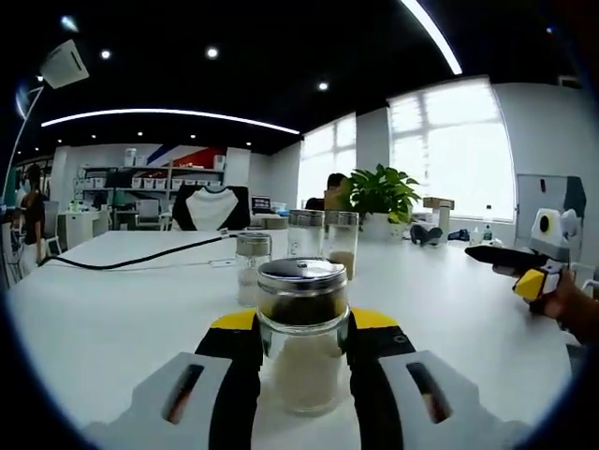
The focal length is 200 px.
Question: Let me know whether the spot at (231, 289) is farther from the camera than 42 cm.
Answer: No.

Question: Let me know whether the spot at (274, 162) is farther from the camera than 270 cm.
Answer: Yes.

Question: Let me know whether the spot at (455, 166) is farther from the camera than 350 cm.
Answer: No.

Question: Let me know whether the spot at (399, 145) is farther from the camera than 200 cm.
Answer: Yes.

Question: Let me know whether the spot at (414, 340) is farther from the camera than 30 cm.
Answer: No.

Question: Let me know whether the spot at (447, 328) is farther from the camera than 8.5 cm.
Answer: Yes.

